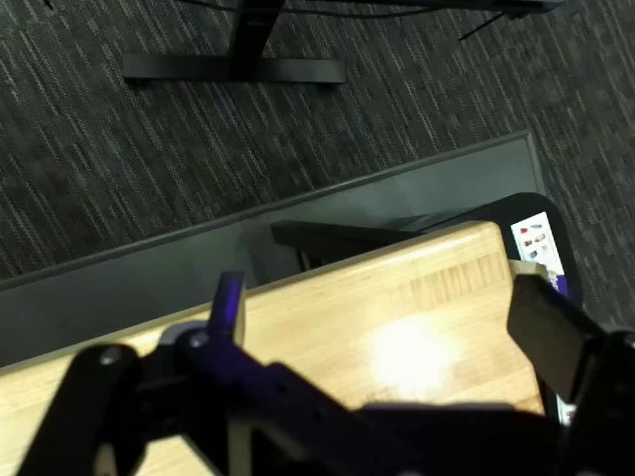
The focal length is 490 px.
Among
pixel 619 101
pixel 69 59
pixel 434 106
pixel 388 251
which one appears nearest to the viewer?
pixel 388 251

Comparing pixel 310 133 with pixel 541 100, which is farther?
pixel 541 100

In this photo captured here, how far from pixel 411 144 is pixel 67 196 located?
0.954 metres

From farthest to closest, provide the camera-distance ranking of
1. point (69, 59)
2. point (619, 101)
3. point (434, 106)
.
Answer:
point (619, 101), point (434, 106), point (69, 59)

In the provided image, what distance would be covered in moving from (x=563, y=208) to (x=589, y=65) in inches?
17.82

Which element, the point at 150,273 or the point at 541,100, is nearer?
the point at 150,273

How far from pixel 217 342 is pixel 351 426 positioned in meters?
0.044

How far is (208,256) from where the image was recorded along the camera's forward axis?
1.306m

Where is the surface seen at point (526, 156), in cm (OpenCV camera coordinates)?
(63.2, -24.8, 151.2)

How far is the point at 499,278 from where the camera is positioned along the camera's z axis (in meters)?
0.418

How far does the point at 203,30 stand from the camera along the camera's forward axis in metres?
1.260

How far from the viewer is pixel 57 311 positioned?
1.225 metres

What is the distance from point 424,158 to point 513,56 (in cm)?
42.1

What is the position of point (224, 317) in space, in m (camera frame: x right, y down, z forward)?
(-0.024, 0.021, 0.124)

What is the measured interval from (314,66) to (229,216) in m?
0.461

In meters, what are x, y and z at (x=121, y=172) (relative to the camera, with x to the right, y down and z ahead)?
(-0.513, -0.172, 1.241)

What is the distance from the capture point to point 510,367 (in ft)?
1.397

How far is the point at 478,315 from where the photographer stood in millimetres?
418

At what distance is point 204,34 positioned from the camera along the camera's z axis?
1261 millimetres

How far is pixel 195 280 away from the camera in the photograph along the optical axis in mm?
1302

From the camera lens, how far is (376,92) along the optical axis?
1390mm

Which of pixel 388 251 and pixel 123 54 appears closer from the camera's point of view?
pixel 388 251

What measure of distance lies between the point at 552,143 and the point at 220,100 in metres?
1.023
